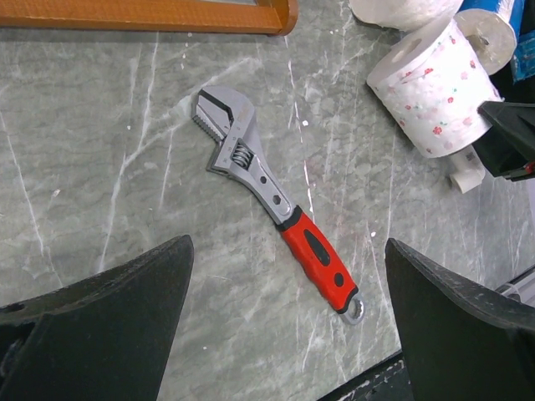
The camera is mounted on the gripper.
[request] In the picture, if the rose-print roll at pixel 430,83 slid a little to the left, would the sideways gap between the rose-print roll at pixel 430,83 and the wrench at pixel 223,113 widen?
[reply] no
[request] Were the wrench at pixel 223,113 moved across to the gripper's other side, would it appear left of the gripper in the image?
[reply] no
